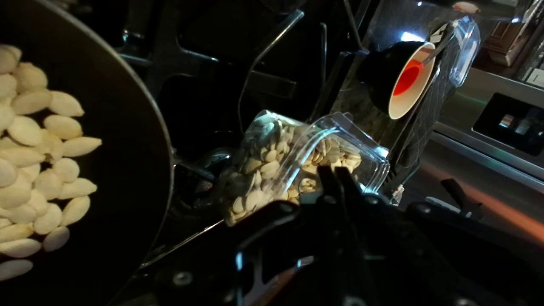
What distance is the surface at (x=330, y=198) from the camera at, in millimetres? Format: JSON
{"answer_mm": 128}
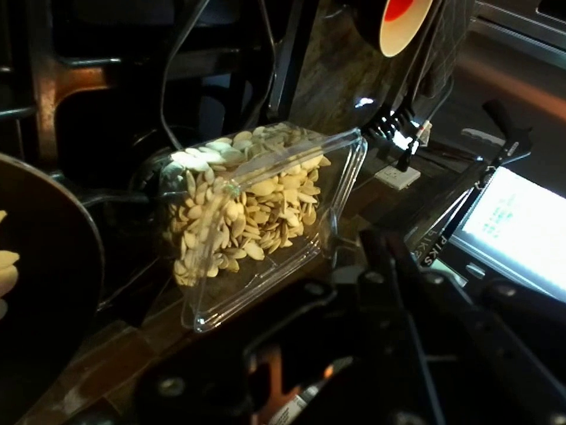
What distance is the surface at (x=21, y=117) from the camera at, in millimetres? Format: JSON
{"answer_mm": 206}
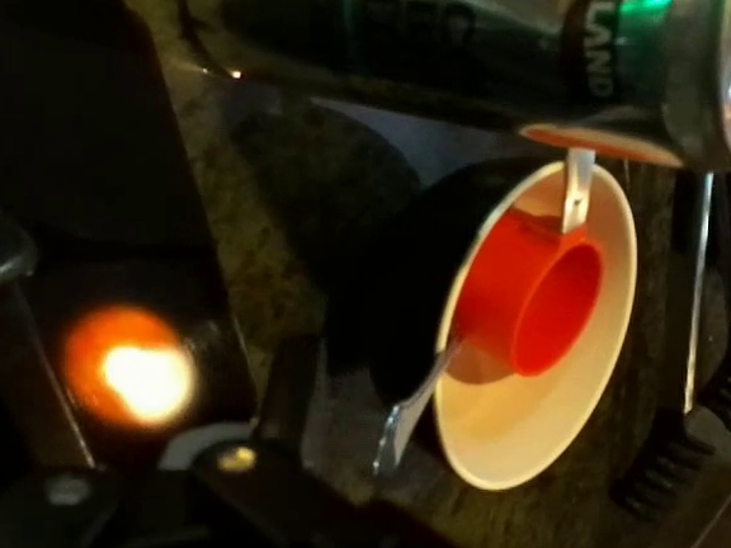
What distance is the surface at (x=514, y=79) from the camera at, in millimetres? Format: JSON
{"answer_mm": 180}
